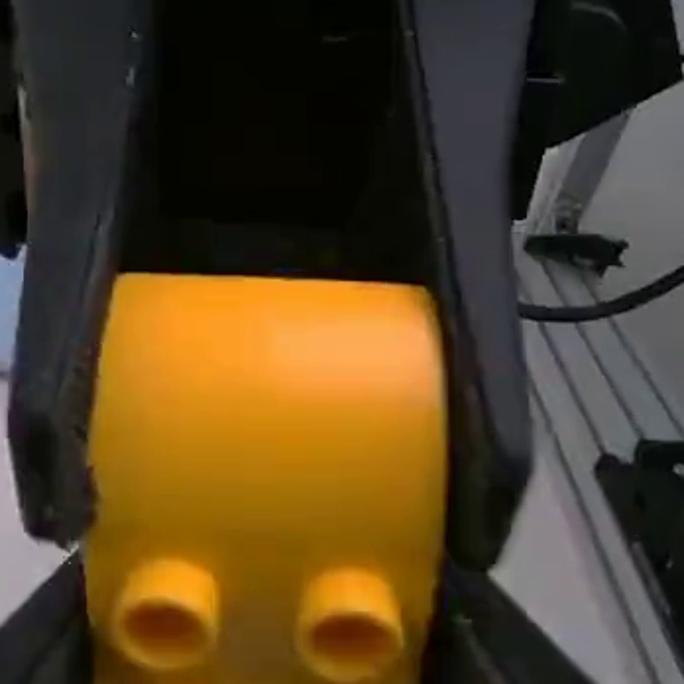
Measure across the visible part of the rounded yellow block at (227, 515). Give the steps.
True span ≈ 3.0 cm
Edge pixels: (94, 511), (442, 524)
Apparent span = √((442 − 94)² + (524 − 511)²) = 348 px
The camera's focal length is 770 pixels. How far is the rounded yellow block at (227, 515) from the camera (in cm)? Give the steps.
Distance from the camera = focal length × true span / apparent span = 770 × 3.0 / 348 = 6.6 cm
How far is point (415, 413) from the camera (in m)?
0.066
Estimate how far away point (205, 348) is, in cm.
6.8
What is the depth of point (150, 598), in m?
0.064
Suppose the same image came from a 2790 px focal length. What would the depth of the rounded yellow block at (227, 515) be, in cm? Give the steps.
Distance from the camera = focal length × true span / apparent span = 2790 × 3.0 / 348 = 24.1 cm
